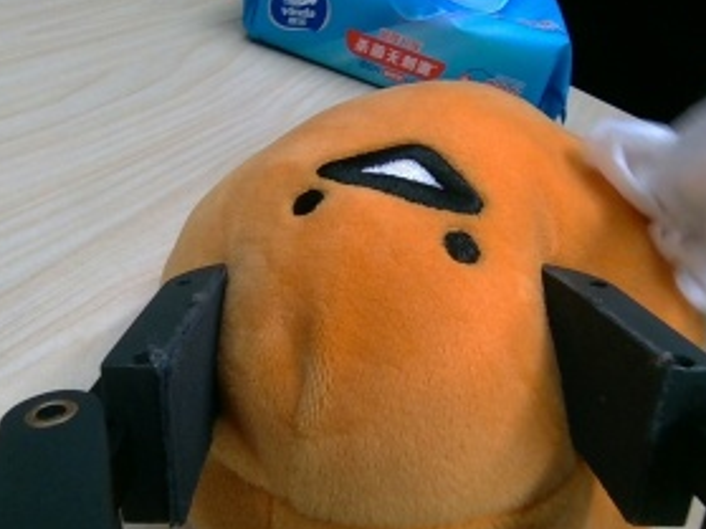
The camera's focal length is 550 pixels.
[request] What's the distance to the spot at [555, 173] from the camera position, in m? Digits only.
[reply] 0.100
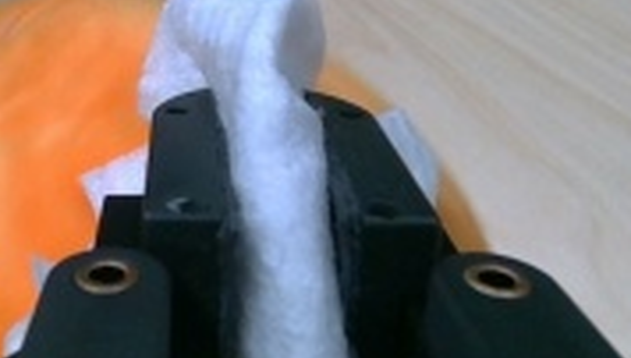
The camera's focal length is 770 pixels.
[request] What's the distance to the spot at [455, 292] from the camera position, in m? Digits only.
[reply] 0.069
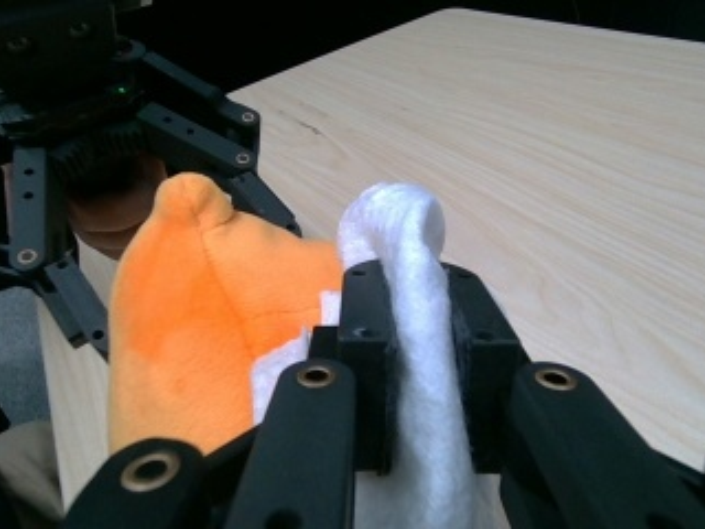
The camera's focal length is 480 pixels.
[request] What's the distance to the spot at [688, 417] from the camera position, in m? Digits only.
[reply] 0.187
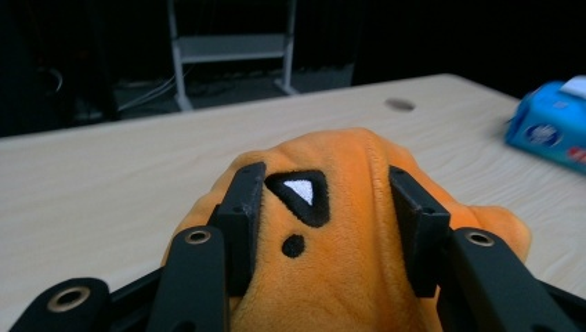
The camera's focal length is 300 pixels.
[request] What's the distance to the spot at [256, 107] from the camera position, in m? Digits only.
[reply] 0.447
